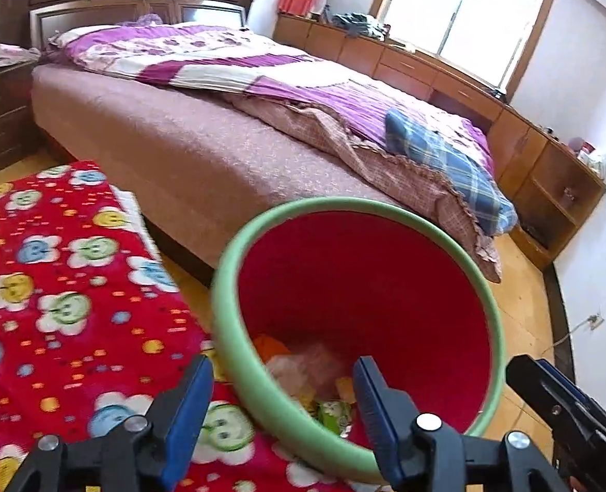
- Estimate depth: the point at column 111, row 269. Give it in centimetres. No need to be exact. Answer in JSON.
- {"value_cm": 19}
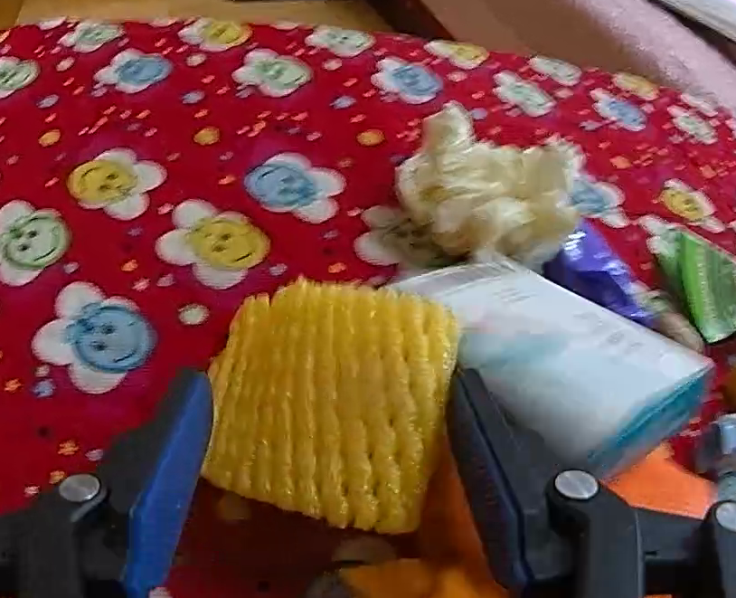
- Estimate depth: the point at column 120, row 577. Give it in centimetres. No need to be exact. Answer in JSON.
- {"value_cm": 6}
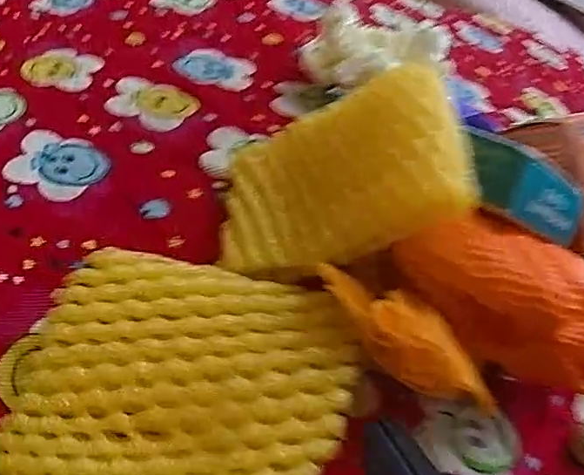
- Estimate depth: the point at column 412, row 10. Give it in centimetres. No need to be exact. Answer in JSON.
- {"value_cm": 37}
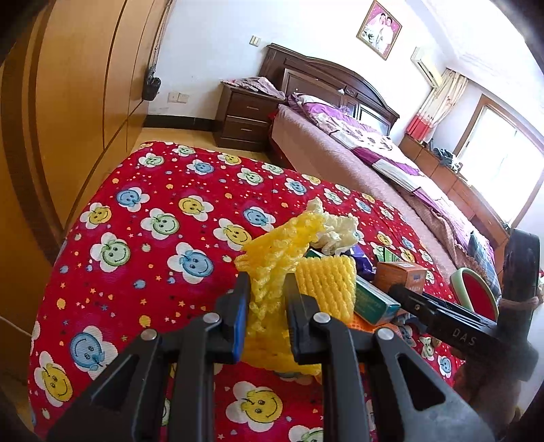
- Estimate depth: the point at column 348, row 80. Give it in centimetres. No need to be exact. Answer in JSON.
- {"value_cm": 174}
